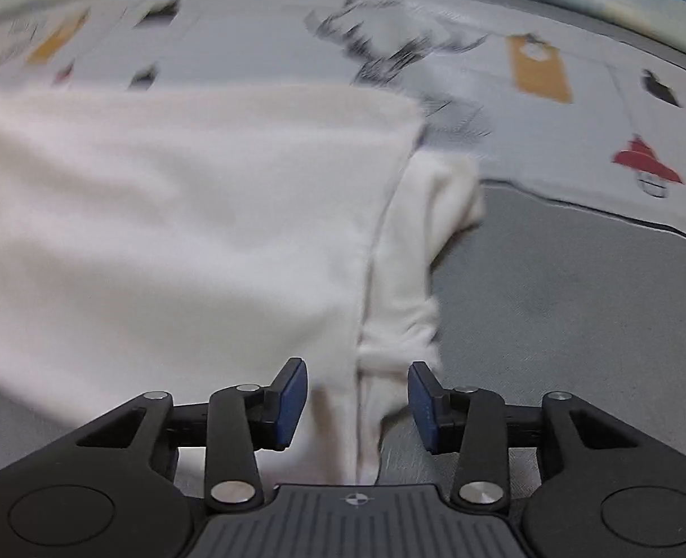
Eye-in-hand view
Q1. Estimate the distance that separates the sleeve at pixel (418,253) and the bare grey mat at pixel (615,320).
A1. About 5.3 inches.

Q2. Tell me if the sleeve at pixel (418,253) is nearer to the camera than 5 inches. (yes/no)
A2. No.

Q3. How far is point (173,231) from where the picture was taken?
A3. About 9.4 inches.

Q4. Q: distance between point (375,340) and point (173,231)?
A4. About 5.4 inches.

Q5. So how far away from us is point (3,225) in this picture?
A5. About 9.6 inches.

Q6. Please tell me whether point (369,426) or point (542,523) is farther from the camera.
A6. Point (369,426).

